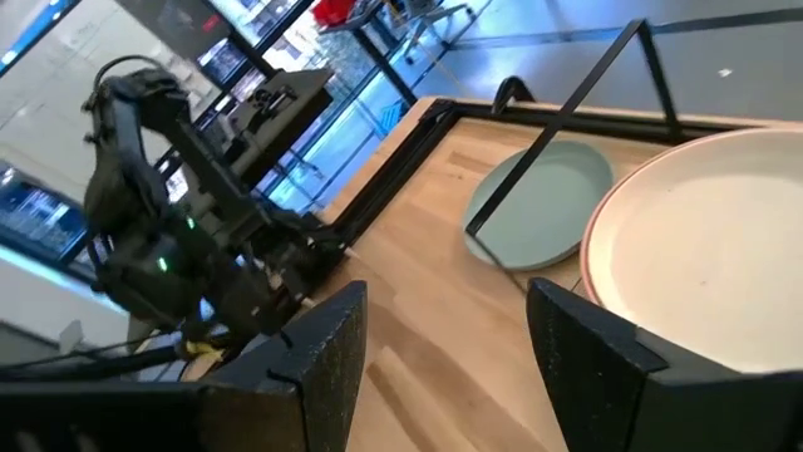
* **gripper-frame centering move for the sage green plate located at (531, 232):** right 13.0 cm, down 11.9 cm
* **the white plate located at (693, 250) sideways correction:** right 20.7 cm
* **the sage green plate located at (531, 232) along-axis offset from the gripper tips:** 35.0 cm
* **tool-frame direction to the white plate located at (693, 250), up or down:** down
